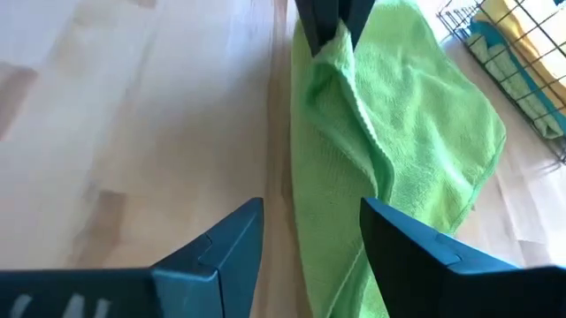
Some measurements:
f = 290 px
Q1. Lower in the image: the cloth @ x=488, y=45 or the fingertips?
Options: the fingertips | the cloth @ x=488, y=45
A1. the fingertips

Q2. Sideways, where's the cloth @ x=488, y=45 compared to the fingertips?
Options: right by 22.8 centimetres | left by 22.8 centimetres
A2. right by 22.8 centimetres

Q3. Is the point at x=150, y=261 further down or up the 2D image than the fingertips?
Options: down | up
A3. down

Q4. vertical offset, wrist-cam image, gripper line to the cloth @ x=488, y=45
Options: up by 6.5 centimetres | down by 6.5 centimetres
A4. up by 6.5 centimetres

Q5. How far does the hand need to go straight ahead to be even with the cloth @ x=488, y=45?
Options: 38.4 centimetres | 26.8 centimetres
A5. 26.8 centimetres

